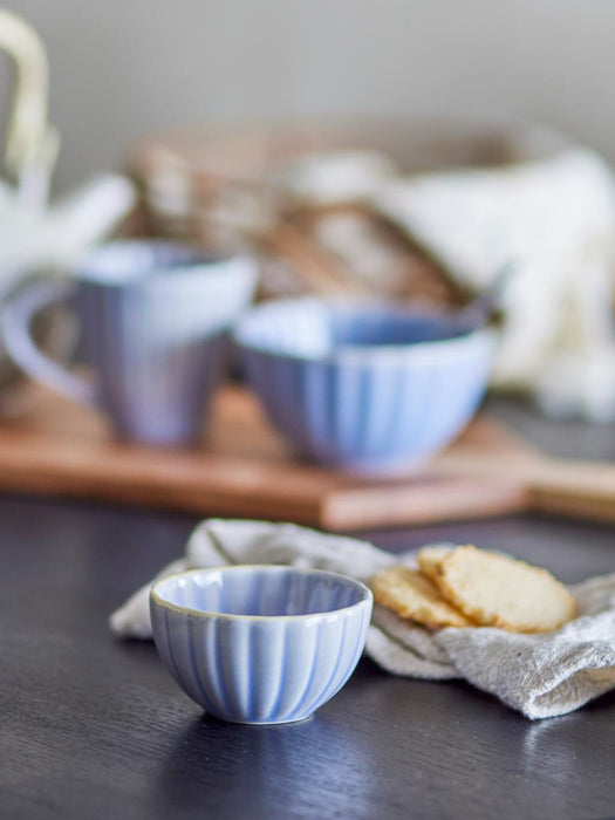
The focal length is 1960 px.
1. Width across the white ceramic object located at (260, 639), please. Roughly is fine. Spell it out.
seven centimetres
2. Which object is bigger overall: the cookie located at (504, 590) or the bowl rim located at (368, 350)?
the bowl rim
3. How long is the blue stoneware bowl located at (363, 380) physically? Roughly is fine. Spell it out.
twelve centimetres
